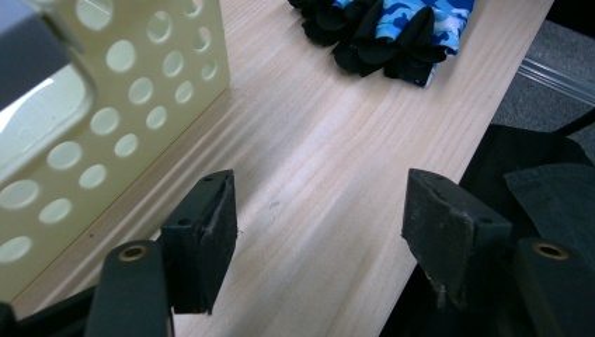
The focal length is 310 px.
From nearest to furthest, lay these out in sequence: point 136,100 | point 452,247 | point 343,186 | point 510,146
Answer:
point 452,247 → point 136,100 → point 343,186 → point 510,146

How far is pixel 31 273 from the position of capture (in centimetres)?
10.4

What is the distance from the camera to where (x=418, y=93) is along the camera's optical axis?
15.4 centimetres

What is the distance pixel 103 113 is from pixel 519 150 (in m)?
0.28

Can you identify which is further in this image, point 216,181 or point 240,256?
point 240,256

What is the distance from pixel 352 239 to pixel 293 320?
0.122 ft

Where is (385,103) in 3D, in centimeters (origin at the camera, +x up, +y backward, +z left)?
(3.2, -15.1, -4.3)

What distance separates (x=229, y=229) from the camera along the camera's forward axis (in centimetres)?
8.6

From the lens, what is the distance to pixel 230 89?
15.1 cm

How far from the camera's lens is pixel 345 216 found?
0.408ft

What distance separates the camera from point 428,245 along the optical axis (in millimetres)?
79

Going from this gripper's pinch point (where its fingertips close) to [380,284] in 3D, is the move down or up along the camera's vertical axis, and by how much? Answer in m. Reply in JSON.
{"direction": "down", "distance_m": 0.036}

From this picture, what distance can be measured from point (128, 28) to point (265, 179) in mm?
72

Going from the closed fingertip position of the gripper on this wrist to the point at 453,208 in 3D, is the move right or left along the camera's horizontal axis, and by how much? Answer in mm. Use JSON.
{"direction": "right", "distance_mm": 26}

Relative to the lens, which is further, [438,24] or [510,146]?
[510,146]

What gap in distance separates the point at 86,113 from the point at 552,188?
265mm

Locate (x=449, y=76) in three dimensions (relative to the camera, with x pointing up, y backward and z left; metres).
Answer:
(0.049, -0.160, -0.080)

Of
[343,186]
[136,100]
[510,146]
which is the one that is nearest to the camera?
[136,100]

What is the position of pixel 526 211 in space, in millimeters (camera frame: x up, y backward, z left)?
(-29, -205, -156)

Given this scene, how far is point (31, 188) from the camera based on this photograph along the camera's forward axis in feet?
0.28

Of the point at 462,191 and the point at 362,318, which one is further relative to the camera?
the point at 362,318

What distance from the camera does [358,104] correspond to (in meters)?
0.15

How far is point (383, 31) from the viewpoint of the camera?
0.14 m

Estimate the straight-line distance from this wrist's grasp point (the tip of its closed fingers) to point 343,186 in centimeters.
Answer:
1.9

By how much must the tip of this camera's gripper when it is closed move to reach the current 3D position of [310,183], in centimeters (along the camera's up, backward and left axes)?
(0.1, -1.7, 0.4)

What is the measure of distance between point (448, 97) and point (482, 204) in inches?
3.94

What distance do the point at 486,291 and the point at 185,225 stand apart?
0.07 m
